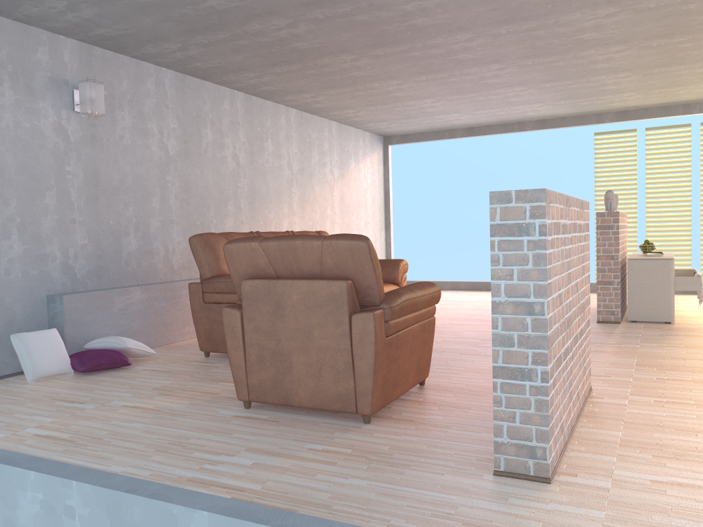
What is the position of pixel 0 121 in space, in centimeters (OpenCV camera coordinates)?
(-240, -97, 415)

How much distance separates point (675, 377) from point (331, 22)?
10.9 feet

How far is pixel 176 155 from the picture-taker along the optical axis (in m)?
5.66

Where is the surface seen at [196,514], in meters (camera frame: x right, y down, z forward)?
(-0.45, 0.72, 1.75)

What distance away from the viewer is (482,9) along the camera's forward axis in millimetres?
4284

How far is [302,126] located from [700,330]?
4.91 metres

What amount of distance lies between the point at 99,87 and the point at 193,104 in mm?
1278

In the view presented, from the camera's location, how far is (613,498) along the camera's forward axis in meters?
2.05

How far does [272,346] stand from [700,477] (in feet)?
6.26

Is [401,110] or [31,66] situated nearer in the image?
[31,66]

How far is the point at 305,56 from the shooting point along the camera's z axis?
208 inches

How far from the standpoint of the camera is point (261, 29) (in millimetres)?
4576

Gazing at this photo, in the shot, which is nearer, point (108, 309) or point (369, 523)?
point (369, 523)

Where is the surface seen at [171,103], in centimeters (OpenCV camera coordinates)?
(-165, -147, 560)

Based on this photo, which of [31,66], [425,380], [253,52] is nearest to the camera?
[425,380]

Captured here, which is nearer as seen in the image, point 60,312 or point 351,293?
point 351,293

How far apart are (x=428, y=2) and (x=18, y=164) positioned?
305cm

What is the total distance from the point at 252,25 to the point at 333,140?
3.92m

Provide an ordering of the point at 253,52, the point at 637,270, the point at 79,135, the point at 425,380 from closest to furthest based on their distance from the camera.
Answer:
1. the point at 425,380
2. the point at 79,135
3. the point at 253,52
4. the point at 637,270

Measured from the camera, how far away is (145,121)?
5311 millimetres

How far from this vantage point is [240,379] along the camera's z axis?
3198mm

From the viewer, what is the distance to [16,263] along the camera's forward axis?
167 inches

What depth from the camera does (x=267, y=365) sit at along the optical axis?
10.2 feet
